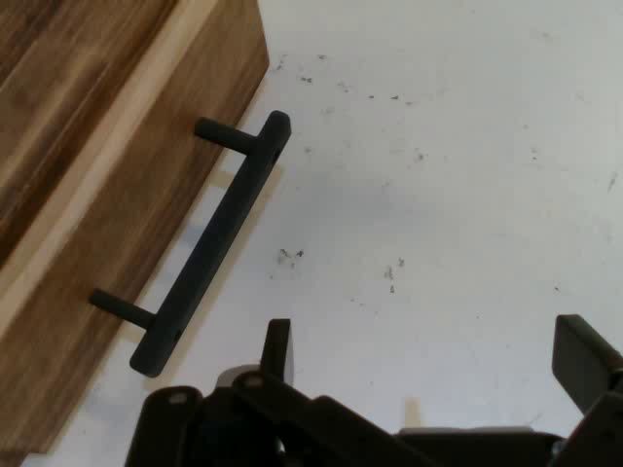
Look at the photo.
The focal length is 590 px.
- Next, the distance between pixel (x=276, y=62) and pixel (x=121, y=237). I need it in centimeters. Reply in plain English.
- approx 21.2 centimeters
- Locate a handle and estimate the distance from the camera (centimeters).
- (x=210, y=248), 34.0 centimeters
